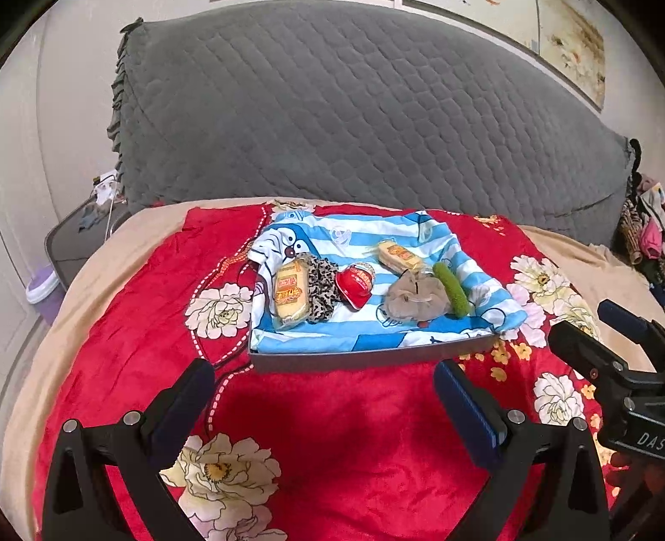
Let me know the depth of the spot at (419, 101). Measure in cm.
53.1 centimetres

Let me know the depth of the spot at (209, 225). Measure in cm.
48.5 centimetres

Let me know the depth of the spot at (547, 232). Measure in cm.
65.7 centimetres

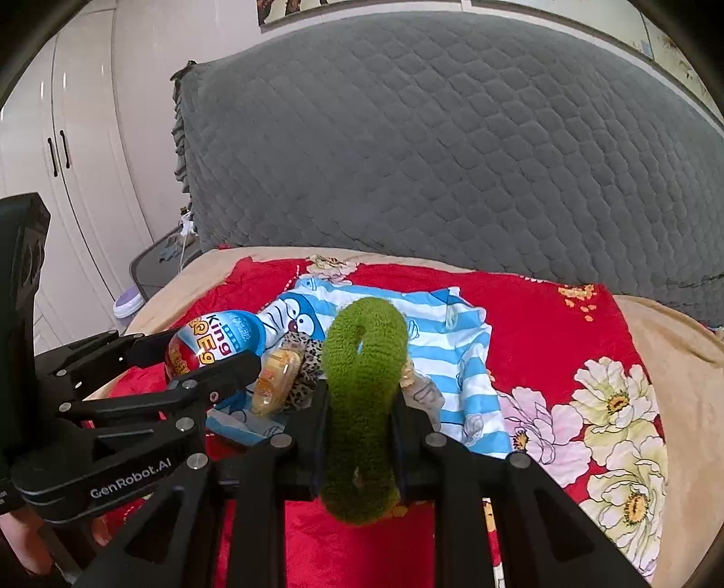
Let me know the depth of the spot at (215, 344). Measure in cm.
12.9 centimetres

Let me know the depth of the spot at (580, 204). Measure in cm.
39.3 centimetres

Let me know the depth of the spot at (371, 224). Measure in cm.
57.4 centimetres

